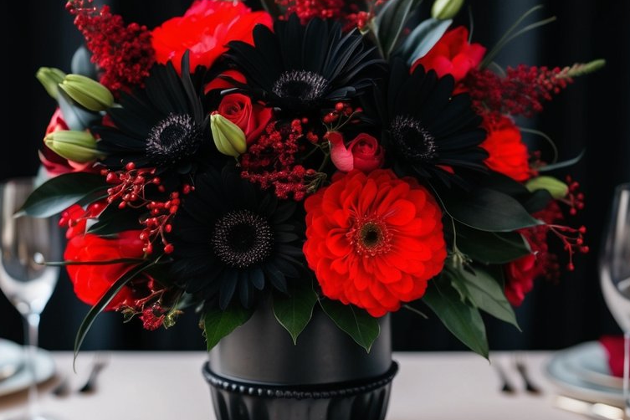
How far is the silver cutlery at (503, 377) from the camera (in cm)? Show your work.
Endpoints: (490, 361), (511, 395)
True size ≈ 5.2 cm
Apparent size = √((511 - 490)² + (395 - 361)²) = 40 px
Focal length ≈ 1040 px
Depth = focal length · true size / apparent size = 1040 · 5.2 / 40 = 135.2 cm
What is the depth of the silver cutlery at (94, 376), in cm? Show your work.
Endpoints: (105, 358), (84, 395)
True size ≈ 5.6 cm
Apparent size = √((105 - 84)² + (395 - 358)²) = 43 px
Depth = focal length · true size / apparent size = 1040 · 5.6 / 43 = 135.4 cm
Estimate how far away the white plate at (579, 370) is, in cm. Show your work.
Endpoints: (547, 378), (622, 378)
True size ≈ 9.6 cm
Apparent size = 622 - 547 = 75 px
Depth = focal length · true size / apparent size = 1040 · 9.6 / 75 = 133.1 cm
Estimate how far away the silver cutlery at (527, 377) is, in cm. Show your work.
Endpoints: (517, 360), (539, 396)
True size ≈ 5.5 cm
Apparent size = √((539 - 517)² + (396 - 360)²) = 42 px
Depth = focal length · true size / apparent size = 1040 · 5.5 / 42 = 136.2 cm
